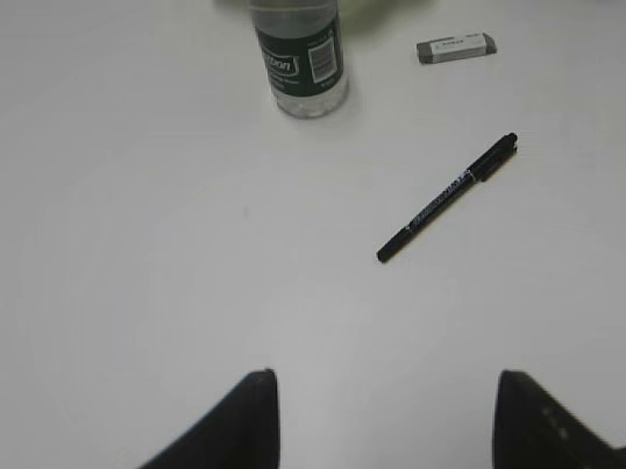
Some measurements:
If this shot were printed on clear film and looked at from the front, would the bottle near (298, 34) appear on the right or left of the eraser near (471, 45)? left
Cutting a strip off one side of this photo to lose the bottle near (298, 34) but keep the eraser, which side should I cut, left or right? left
